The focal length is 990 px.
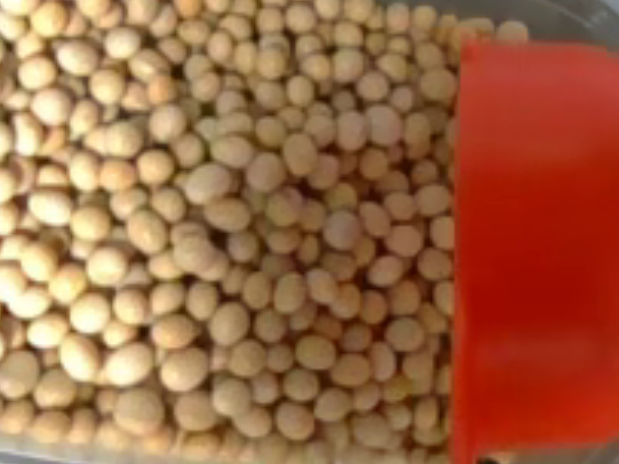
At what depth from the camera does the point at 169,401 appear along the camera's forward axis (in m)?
0.178

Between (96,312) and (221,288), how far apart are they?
0.022 m

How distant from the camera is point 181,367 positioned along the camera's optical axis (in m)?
0.175

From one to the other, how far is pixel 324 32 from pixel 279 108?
0.065 ft

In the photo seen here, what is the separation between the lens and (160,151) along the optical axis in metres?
0.178

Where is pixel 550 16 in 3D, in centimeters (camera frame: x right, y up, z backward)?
(4.9, 4.3, -19.4)

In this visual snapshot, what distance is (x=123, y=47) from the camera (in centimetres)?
18.0

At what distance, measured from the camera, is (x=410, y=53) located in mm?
198

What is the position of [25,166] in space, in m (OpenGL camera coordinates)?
(-0.047, 0.011, -0.174)

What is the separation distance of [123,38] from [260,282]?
49mm

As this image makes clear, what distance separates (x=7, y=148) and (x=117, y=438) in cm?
5.2

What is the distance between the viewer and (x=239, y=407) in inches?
6.99

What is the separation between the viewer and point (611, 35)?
0.191m

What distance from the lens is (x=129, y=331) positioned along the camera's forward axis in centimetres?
17.5

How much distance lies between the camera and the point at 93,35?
0.594 ft

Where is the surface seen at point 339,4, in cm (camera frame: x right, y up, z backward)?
(0.7, 4.4, -19.5)
